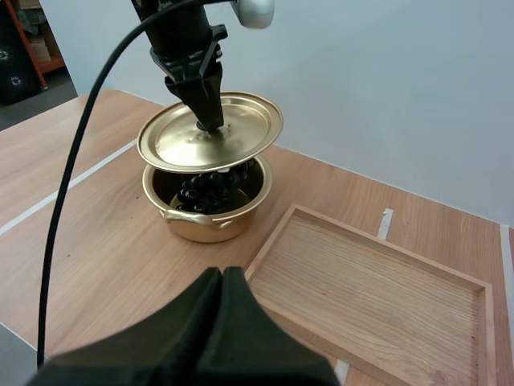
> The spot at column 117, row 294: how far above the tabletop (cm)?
0.0 cm.
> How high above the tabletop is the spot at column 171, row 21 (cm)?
26.0 cm.
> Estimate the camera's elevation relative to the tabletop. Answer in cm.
33.2 cm.
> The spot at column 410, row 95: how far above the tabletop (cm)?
15.5 cm.
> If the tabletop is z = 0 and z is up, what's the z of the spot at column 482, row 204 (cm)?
2.5 cm.
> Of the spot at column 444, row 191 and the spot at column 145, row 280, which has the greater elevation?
The spot at column 444, row 191.
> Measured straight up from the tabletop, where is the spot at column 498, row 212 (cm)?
2.0 cm.
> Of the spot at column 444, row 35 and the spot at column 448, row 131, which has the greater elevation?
The spot at column 444, row 35.
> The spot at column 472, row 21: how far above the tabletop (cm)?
25.3 cm.
